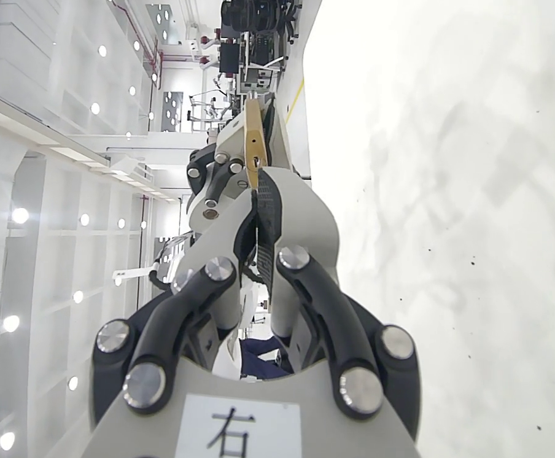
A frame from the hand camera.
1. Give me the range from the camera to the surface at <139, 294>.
approx. 6.50 metres
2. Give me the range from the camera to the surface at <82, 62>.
approx. 4.26 metres
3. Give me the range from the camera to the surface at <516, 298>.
approx. 0.18 metres
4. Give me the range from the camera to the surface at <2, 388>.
approx. 3.54 metres
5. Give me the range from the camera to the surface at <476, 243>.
approx. 0.21 metres
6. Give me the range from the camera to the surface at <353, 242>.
approx. 0.41 metres
